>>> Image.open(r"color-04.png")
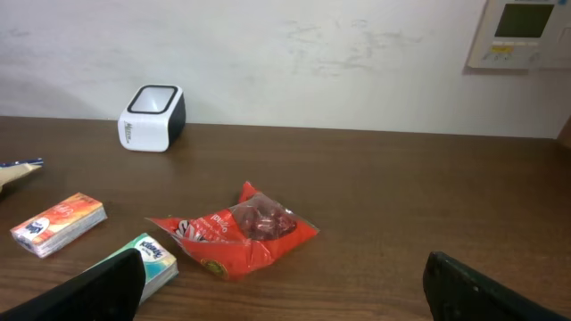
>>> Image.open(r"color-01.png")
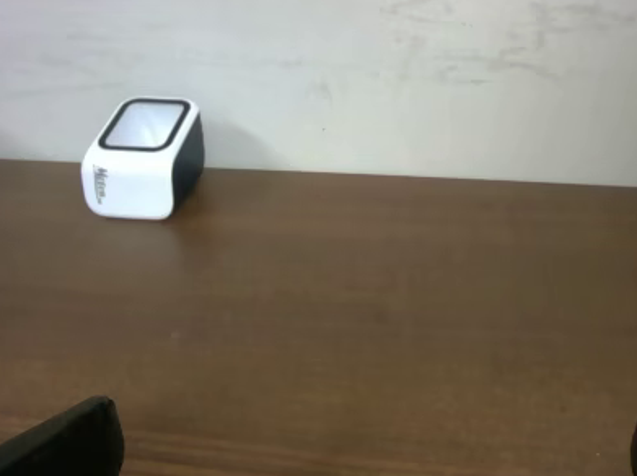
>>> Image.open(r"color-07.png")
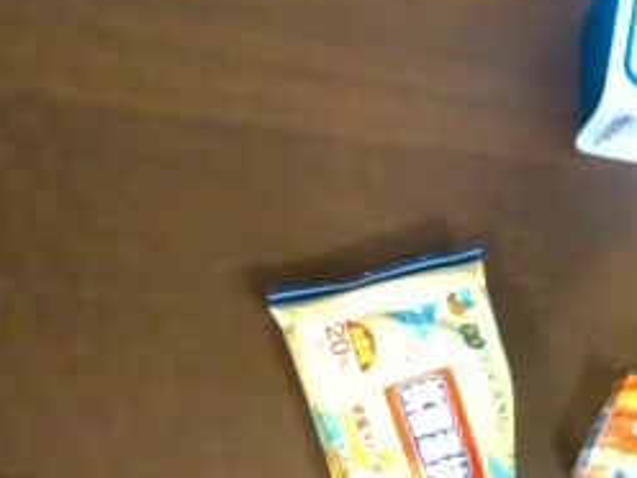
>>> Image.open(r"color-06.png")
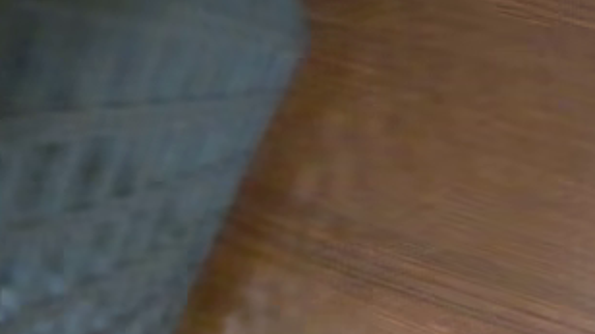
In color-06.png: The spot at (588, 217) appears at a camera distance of 0.321 m.
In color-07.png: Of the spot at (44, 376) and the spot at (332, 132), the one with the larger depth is the spot at (332, 132).
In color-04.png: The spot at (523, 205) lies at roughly 0.415 m from the camera.
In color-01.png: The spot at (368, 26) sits 0.572 m from the camera.
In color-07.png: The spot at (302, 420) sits 0.506 m from the camera.
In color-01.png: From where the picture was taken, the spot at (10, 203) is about 0.575 m away.
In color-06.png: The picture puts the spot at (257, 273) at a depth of 0.400 m.
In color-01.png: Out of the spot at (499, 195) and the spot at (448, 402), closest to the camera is the spot at (448, 402).
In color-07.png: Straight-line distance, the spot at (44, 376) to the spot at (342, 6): 0.320 m.
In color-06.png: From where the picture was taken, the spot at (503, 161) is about 0.335 m away.
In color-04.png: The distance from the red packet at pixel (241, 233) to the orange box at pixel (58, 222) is 0.204 m.
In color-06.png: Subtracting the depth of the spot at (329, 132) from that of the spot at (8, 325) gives -0.151 m.
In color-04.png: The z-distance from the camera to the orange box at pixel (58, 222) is 0.316 m.
